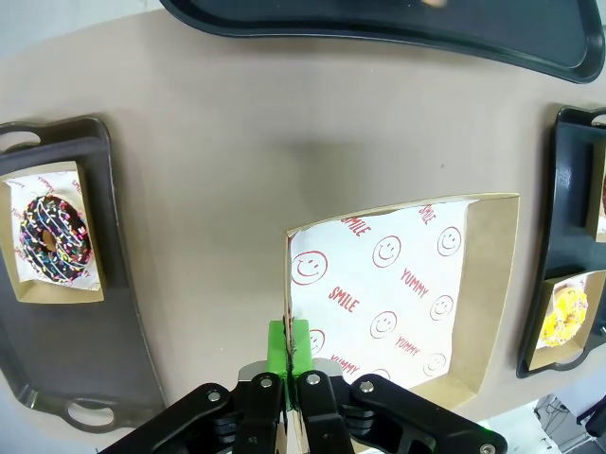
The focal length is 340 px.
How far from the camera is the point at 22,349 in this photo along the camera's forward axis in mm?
362

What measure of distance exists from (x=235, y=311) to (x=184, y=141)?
0.190m

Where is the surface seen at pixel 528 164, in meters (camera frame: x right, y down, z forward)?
(0.286, -0.086, 0.351)

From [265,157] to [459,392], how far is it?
26.7cm

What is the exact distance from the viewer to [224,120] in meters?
0.315

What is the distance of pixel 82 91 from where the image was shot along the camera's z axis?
29.0 cm

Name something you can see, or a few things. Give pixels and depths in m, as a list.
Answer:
- box [388, 294]: 0.182 m

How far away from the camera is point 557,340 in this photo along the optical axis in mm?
393

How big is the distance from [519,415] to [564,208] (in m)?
0.556

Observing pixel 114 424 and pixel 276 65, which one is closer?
pixel 276 65

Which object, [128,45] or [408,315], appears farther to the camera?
[128,45]

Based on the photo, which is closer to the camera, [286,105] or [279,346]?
[279,346]

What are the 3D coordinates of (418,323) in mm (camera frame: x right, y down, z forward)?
(76, 56, 199)

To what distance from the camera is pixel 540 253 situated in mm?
378

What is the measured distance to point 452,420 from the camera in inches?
2.93

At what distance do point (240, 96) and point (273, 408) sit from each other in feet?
0.955

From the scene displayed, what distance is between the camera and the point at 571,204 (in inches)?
13.86

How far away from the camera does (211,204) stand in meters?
0.336
